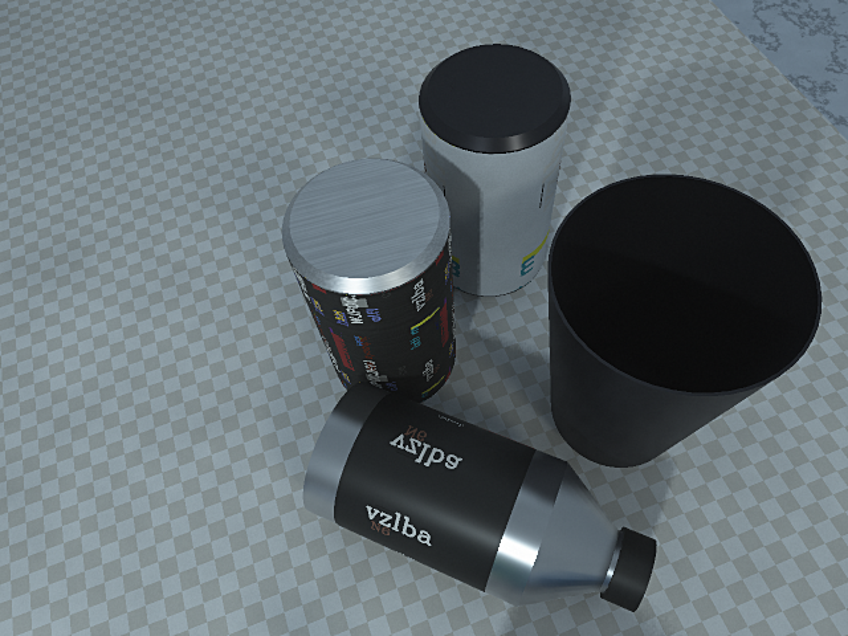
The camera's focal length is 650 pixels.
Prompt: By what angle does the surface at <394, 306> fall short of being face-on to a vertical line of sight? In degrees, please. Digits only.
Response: 90

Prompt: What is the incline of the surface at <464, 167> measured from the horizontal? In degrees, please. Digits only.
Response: 90

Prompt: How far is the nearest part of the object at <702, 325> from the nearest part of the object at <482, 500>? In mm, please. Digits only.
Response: 15

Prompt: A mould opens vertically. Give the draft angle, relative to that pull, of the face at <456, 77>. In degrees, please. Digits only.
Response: 90

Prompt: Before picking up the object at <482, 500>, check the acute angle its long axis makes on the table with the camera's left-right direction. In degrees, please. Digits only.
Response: 24

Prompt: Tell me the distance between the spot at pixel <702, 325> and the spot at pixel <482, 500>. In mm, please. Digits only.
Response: 130

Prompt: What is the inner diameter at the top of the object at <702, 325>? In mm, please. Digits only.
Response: 89

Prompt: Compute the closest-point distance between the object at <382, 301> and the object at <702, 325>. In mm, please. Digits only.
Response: 39

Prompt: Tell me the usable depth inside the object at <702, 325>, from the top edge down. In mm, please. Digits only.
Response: 122

